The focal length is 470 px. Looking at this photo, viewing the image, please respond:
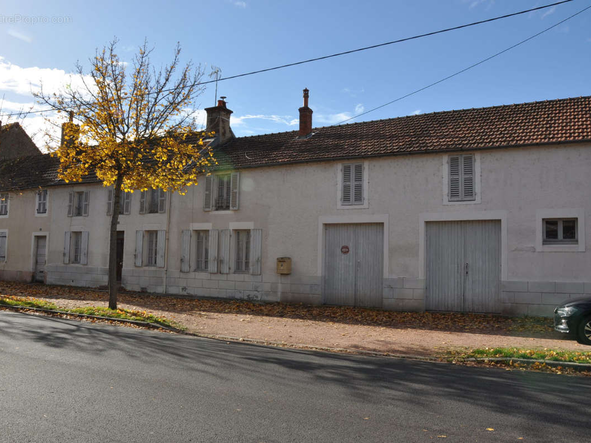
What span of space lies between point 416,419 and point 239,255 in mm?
13010

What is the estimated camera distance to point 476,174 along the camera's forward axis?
13361 mm

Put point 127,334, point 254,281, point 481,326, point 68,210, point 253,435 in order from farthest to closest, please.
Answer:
1. point 68,210
2. point 254,281
3. point 481,326
4. point 127,334
5. point 253,435

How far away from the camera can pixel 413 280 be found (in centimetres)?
1389

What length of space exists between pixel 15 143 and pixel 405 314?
16840 mm

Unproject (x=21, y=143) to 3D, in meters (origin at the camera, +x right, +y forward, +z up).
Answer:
(-11.60, 20.41, 3.32)

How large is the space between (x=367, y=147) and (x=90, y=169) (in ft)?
27.3

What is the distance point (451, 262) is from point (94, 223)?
15425 mm

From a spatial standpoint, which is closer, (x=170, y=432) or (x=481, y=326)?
(x=170, y=432)

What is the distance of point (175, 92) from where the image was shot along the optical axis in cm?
1301

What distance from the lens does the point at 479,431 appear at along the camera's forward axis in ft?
14.2

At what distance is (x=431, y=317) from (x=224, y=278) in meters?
7.61

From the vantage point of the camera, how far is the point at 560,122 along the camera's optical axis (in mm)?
13171

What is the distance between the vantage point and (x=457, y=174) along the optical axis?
13.6 meters

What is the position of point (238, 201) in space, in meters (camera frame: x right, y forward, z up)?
(-2.05, 17.25, 0.73)

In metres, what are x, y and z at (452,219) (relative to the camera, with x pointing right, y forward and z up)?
(4.52, 13.50, 0.06)

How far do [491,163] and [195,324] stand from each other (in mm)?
9123

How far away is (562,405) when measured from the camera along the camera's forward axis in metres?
5.16

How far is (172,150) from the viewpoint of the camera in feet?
45.2

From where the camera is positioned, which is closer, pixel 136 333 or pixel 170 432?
pixel 170 432

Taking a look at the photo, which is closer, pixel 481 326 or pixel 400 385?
pixel 400 385

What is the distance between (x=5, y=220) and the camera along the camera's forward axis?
25214mm

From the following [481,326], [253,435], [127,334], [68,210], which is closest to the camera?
[253,435]
